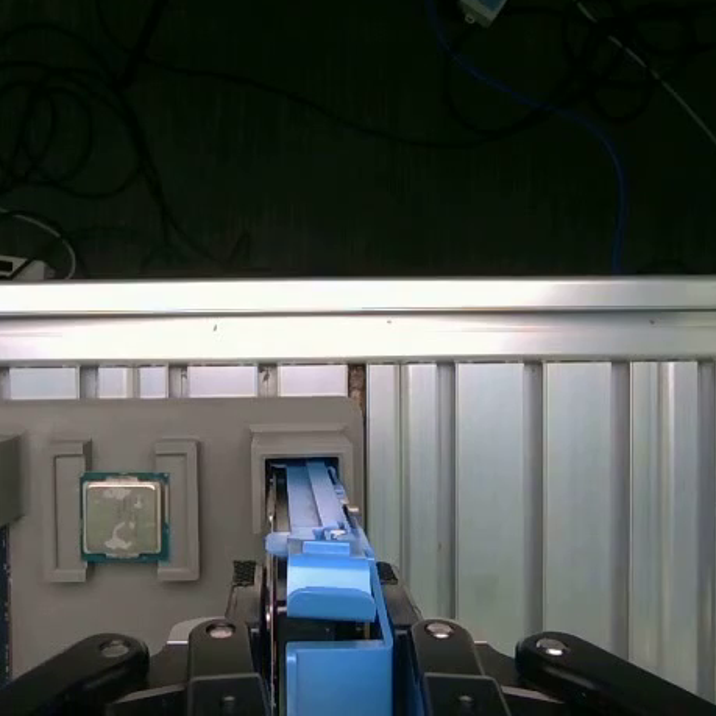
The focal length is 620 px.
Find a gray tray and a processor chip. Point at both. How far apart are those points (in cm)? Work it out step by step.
Gray tray: pixel (217, 420), depth ≈ 26.6 cm
Processor chip: pixel (124, 517), depth ≈ 25.3 cm
Offset across the image ≈ 5.3 cm
Depth offset = 26.6 − 25.3 = 1.3 cm
Straight-line distance = √(offset across the image² + depth offset²) = √(5.3² + 1.3²) = 5.5 cm
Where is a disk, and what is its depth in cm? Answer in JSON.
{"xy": [325, 585], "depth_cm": 12.6}
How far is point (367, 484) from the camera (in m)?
0.276
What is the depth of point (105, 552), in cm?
25.4
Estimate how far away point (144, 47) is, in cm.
108.7
